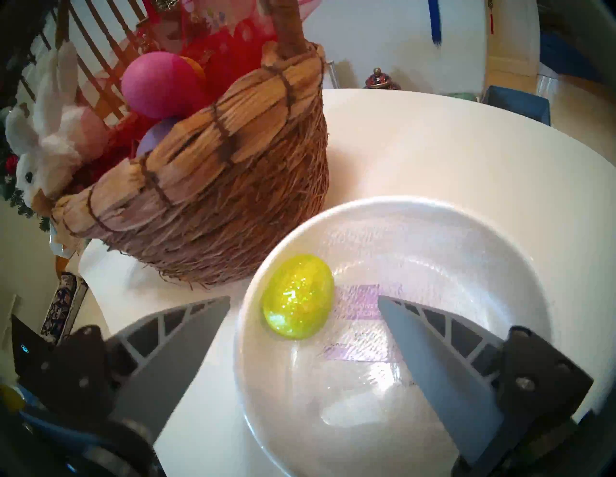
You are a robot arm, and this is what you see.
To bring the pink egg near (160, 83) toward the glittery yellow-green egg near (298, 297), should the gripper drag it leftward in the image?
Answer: no
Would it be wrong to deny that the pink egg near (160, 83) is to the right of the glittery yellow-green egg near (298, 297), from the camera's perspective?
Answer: no
